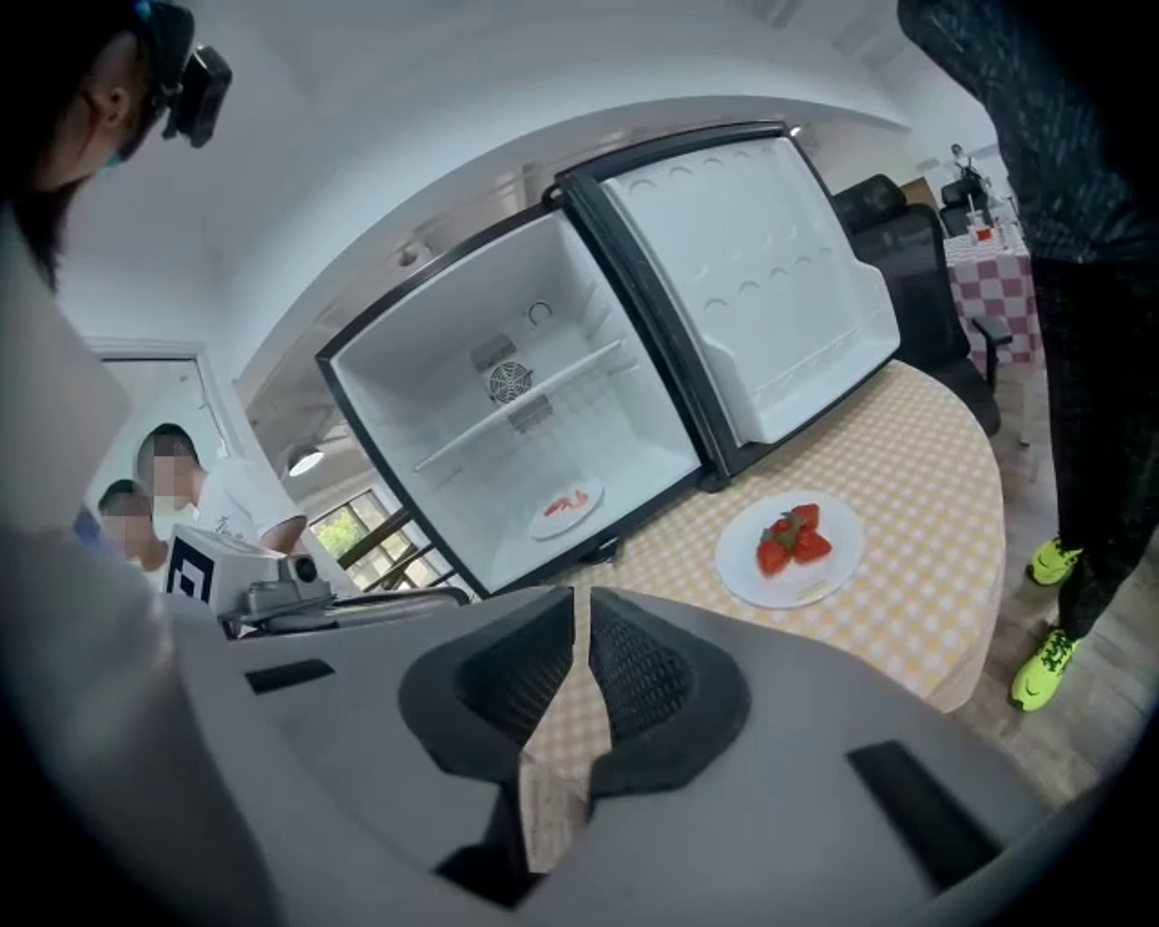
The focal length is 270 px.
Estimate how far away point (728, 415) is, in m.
0.33
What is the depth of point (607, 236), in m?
0.27
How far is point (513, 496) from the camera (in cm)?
58.8
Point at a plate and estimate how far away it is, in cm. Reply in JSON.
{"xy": [576, 500], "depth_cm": 48.6}
